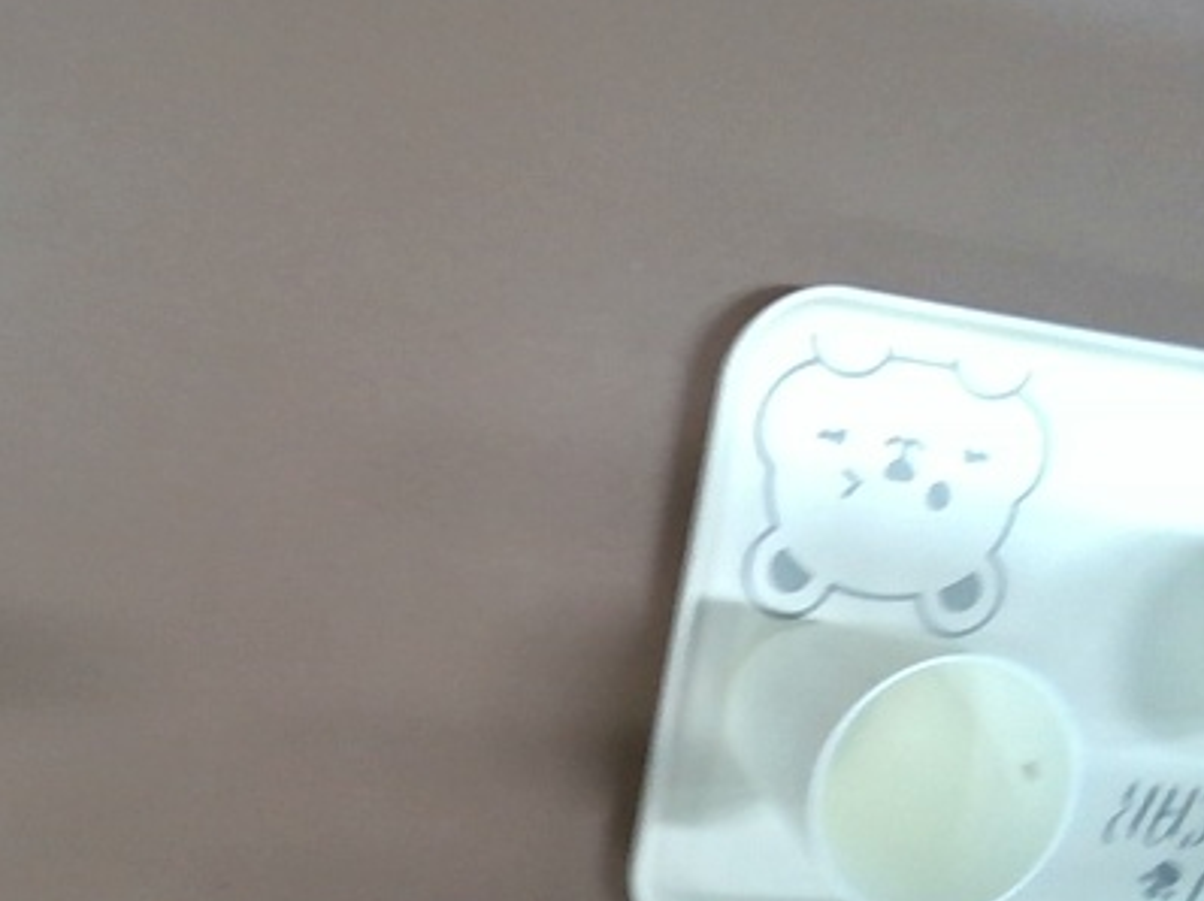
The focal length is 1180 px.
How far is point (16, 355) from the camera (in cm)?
32.8
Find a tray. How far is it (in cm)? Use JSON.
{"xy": [1105, 488], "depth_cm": 38.8}
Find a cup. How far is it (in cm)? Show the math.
Pixel: (969, 814)
Edges: (739, 755), (1067, 810)
Span in pixels = √((1067 - 739)² + (810 - 755)²) = 333 px
Actual span ≈ 9.7 cm
Distance from the camera = focal length × actual span / span in pixels = 1180 × 9.7 / 333 = 34.4 cm
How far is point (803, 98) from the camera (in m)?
0.349
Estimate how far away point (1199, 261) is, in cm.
38.1
